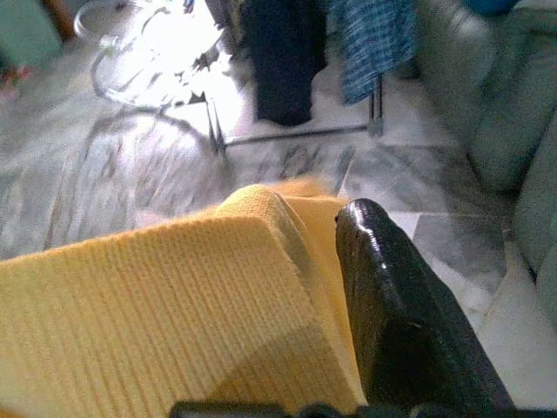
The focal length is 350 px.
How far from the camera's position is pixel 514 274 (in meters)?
0.88

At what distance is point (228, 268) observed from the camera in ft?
0.24

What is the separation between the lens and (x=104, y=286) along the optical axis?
6.7 cm

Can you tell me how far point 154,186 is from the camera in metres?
1.21

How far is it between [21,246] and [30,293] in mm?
1310

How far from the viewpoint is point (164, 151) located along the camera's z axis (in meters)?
1.33

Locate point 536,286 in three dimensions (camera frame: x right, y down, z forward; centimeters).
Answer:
(62.6, 19.5, 85.5)

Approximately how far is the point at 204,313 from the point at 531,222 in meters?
0.97

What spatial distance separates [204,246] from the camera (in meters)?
0.07

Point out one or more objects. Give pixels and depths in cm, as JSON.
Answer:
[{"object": "fabric", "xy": [157, 313], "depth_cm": 6.6}]

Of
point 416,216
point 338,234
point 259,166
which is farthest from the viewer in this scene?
point 259,166

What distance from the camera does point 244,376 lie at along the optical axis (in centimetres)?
6.7

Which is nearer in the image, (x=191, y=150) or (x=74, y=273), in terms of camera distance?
(x=74, y=273)

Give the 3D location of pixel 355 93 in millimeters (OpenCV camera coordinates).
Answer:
(151, -227, 704)

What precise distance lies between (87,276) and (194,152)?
128.4 cm

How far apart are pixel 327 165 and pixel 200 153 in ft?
1.55

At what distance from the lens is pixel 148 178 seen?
1.25 metres

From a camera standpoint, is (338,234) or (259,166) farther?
(259,166)
